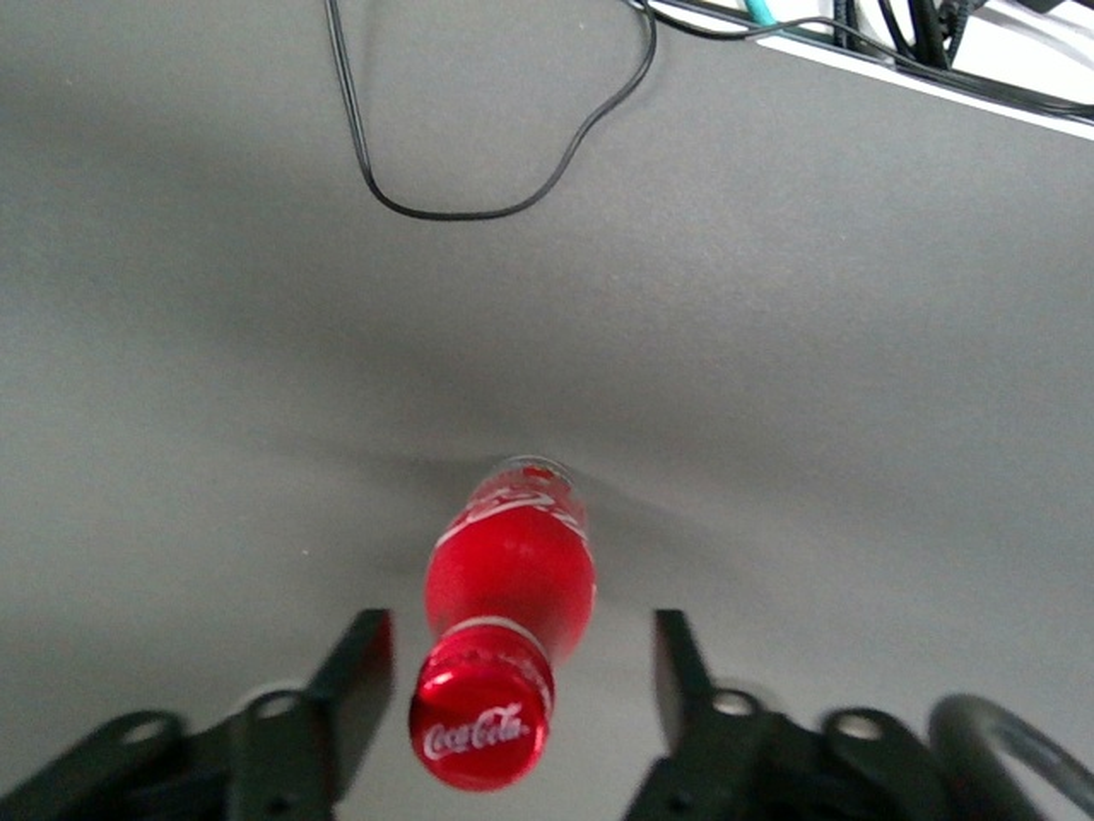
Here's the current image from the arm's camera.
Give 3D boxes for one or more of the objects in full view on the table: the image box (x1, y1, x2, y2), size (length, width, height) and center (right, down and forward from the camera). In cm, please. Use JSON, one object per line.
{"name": "red Coca-Cola bottle", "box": [409, 457, 595, 790], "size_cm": [4.2, 3.9, 18.5], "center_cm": [-0.9, 4.2, 21.1]}

